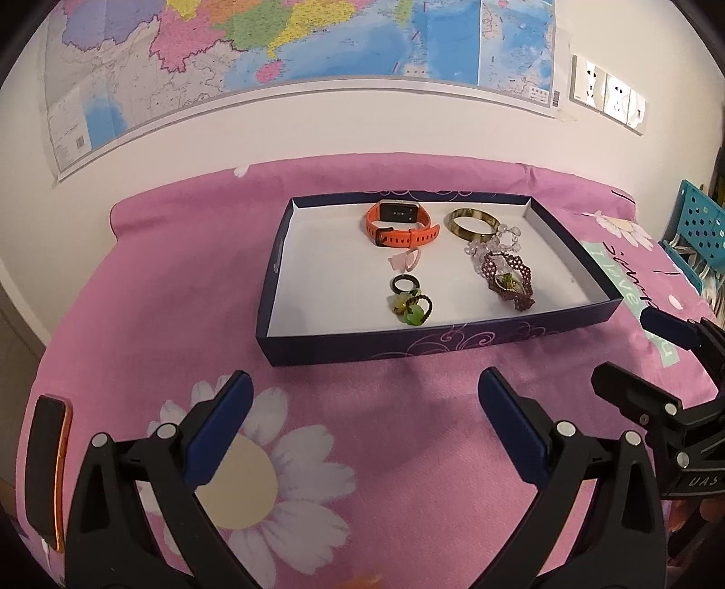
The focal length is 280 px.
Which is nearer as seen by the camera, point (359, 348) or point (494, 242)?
point (359, 348)

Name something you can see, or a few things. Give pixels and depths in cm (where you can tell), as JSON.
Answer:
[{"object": "clear bead bracelet", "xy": [503, 238]}, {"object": "orange watch", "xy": [399, 224]}, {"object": "navy tray", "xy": [453, 340], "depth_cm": 16.9}, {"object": "black ring", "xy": [403, 284]}, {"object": "pink ring", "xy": [411, 261]}, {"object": "brown bangle", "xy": [471, 224]}]

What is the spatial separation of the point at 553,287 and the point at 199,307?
326 millimetres

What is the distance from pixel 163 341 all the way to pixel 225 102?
0.312 metres

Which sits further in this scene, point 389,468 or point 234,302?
point 234,302

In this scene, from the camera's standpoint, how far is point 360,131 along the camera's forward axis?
33.2cm

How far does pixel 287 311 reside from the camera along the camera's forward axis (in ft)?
0.671

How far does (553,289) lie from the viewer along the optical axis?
0.222 metres

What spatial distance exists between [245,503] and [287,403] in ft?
0.223

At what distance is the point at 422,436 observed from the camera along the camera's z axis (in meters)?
0.140

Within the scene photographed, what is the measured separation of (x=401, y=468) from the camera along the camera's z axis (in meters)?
0.127

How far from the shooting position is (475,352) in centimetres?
17.9

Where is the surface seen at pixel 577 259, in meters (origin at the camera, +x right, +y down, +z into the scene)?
(0.224, -0.035, 0.231)

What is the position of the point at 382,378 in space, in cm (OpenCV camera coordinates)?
(1.1, 5.3, 16.8)

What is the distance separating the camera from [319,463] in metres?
0.129

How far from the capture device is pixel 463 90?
0.292 metres

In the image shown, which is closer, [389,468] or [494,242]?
[389,468]

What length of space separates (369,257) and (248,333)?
0.404 ft
